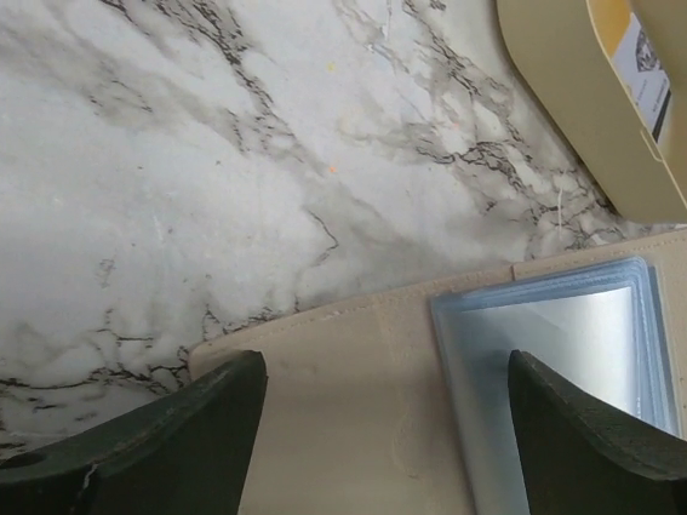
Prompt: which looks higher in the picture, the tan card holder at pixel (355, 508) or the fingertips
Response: The fingertips.

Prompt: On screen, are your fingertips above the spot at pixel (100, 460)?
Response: Yes.

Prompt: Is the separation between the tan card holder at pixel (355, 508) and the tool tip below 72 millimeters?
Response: Yes.

